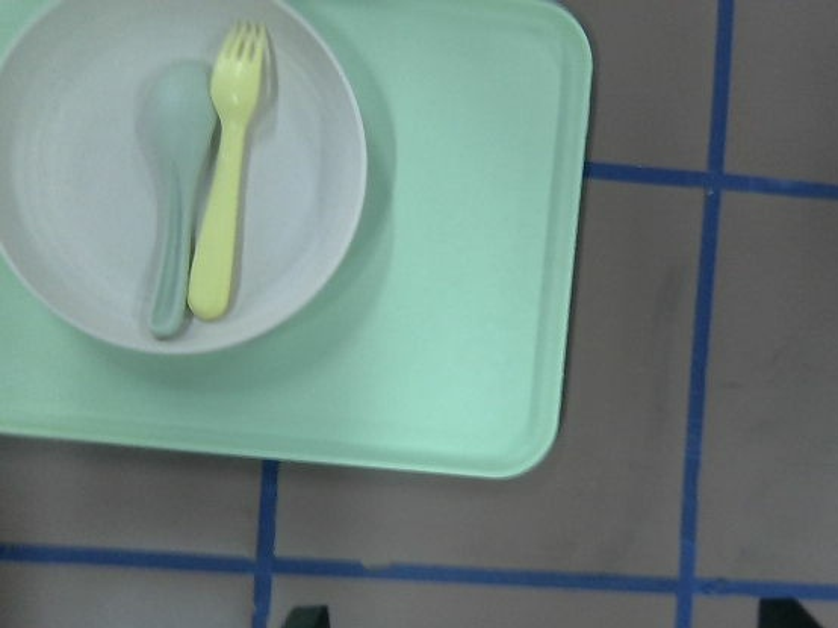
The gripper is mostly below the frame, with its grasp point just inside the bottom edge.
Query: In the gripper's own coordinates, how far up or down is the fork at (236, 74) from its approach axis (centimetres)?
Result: 19.1 cm up
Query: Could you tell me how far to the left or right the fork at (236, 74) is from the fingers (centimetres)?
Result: 14.9 cm to the left
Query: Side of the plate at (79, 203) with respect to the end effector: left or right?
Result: Left
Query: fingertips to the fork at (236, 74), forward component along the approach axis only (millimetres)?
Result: 237 mm
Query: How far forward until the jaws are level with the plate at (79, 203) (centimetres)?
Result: 23.7 cm
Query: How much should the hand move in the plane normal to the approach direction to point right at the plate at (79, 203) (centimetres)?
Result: 23.9 cm to the left, then 12.3 cm up
